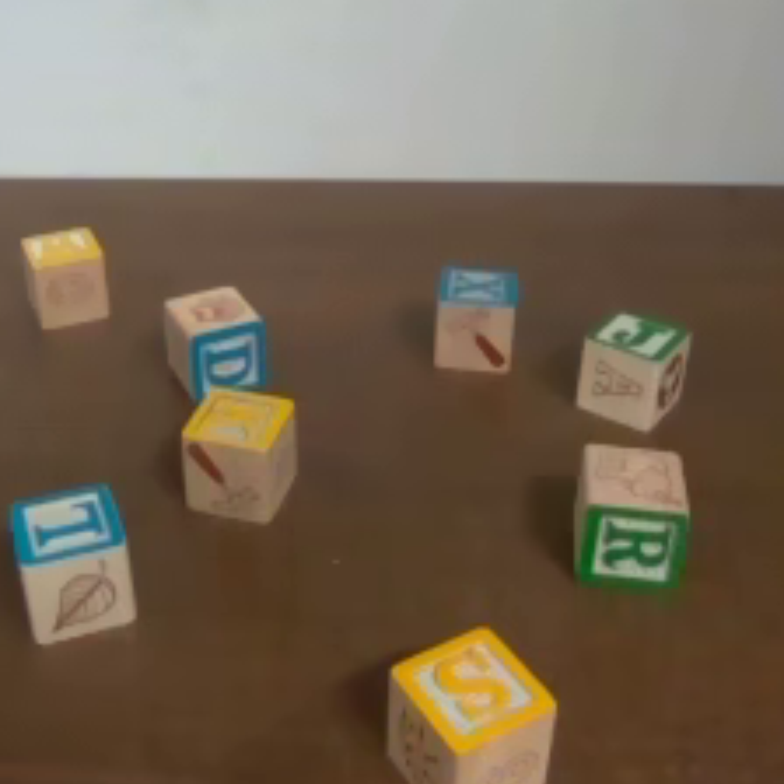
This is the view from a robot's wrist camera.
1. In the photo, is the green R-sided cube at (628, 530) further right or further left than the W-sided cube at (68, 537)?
right
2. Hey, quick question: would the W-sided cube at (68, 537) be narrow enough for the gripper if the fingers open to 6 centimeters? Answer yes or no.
yes
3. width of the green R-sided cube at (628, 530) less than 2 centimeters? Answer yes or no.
no
